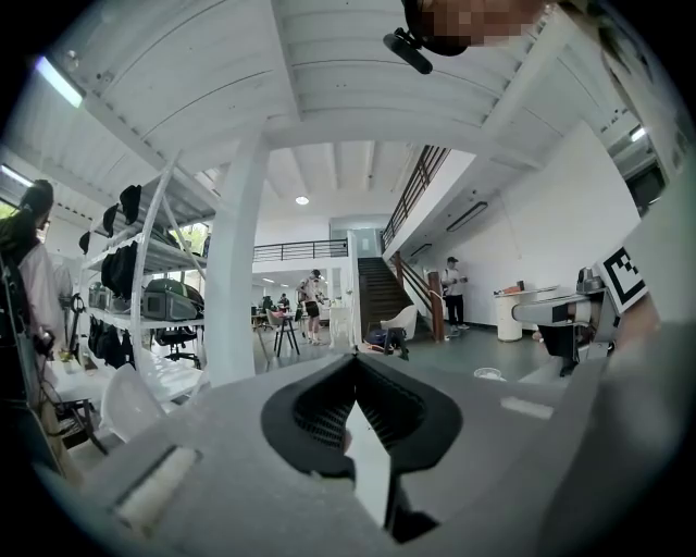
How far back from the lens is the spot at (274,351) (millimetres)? Around 2562mm
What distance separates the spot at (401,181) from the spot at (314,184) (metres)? Around 3.625m
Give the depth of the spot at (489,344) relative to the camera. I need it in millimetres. Around 1946mm
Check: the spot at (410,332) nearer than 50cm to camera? Nope
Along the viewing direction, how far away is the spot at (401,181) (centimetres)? Around 608.9cm
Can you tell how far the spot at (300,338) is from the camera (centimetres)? Around 343.4cm
